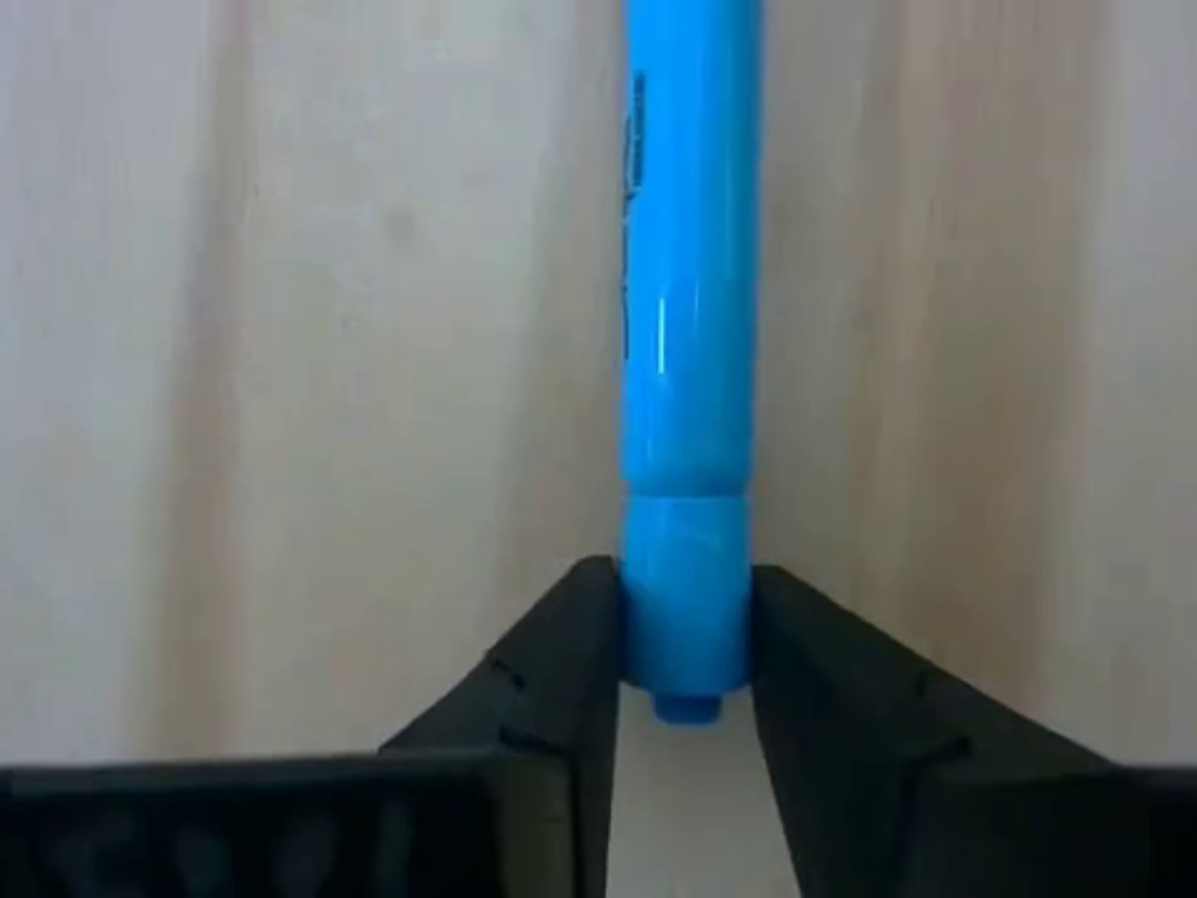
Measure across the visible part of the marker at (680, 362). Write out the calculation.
Physical size ≈ 1.5 cm
Opposite edges: (624, 362), (754, 363)
Size in pixels = sqrt((754 - 624)^2 + (363 - 362)^2) = 130 px
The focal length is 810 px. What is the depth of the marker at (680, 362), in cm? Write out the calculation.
Depth = focal length * physical size / size in pixels = 810 * 1.5 / 130 = 9.3 cm
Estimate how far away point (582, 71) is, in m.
0.109
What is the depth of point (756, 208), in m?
0.096
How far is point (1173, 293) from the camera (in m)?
0.115
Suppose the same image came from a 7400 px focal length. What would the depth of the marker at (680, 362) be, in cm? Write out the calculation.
Depth = focal length * physical size / size in pixels = 7400 * 1.5 / 130 = 85.4 cm
